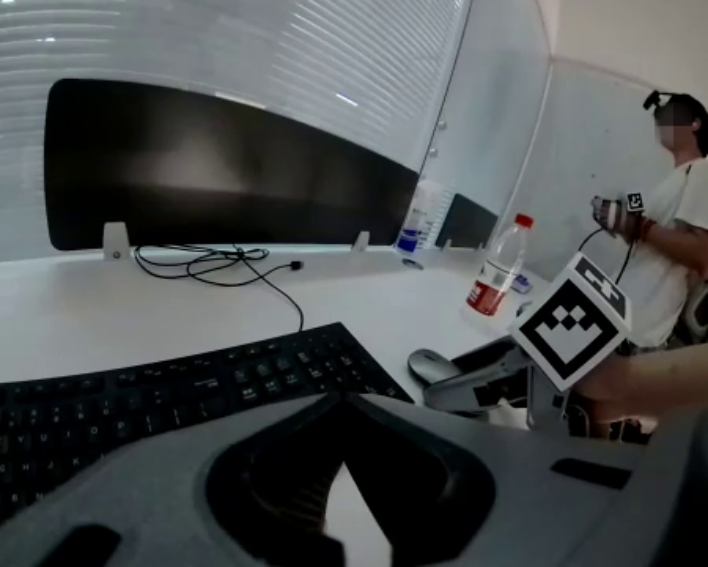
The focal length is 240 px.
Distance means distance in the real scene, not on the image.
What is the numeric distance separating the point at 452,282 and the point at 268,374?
0.600 metres

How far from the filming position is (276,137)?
35.1 cm

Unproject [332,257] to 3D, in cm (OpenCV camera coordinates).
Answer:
(-4.9, -6.0, 54.3)

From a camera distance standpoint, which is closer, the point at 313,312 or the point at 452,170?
the point at 313,312

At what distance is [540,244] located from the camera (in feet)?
4.778

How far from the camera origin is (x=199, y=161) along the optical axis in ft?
0.955

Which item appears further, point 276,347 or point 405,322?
point 405,322

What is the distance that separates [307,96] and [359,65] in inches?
6.08

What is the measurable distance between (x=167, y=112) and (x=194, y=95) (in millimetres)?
45

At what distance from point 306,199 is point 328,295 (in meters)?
0.211

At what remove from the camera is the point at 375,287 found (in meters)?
0.467

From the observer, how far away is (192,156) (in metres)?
0.281

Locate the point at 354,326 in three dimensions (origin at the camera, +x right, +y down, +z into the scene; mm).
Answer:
(1, 60, 328)

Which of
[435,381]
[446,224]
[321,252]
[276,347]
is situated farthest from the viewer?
[446,224]

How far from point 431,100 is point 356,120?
0.307m

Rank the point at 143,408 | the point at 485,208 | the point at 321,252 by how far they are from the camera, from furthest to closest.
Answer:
the point at 485,208
the point at 321,252
the point at 143,408

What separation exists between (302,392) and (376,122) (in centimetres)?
59.0

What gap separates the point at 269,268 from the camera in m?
0.400

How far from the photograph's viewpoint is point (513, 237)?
38.3cm

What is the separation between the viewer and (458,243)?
3.705 ft

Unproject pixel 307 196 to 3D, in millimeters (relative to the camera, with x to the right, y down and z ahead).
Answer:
(-93, -177, 455)

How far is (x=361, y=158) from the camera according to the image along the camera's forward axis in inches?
19.40
